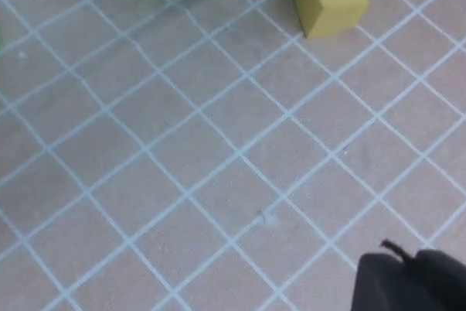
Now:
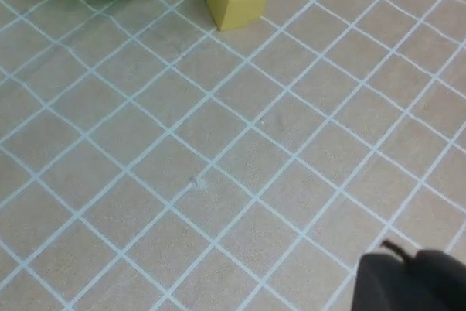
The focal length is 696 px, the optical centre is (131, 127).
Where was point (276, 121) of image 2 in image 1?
[361, 153]
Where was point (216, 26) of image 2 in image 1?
[303, 32]
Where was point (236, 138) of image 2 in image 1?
[314, 168]
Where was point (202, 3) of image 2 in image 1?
[290, 2]
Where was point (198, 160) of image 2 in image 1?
[268, 191]
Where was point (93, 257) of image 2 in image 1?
[142, 293]
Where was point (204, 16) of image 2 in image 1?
[291, 19]
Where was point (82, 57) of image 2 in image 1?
[150, 55]
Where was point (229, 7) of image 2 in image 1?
[322, 14]
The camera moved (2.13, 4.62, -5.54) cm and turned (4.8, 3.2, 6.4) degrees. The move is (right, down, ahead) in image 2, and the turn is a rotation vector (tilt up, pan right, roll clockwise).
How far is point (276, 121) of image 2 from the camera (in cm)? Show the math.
In image 1: (361, 153)
Lens distortion: small
Without the rotation = (361, 153) rotated by (-4.8, -3.2, -6.4) degrees = (324, 187)
Shift in y = 187 - 121 = 66 px
Pixels from centre = 187 - 127 = 60 px
Depth = (focal length * move down - pixels from centre * move ahead) / shift = (696 * 4.62 - 60 * (-5.54)) / 66 = (3215.52 - (-332.4)) / 66 = 3547.92 / 66 = 53.8 cm
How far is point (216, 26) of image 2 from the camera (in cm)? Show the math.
In image 1: (303, 32)
Lens distortion: small
Without the rotation = (303, 32) rotated by (-4.8, -3.2, -6.4) degrees = (253, 76)
Shift in y = 76 - 26 = 50 px
Pixels from centre = 76 - 127 = -51 px
Depth = (focal length * move down - pixels from centre * move ahead) / shift = (696 * 4.62 - (-51) * (-5.54)) / 50 = (3215.52 - 282.54) / 50 = 2932.98 / 50 = 58.7 cm
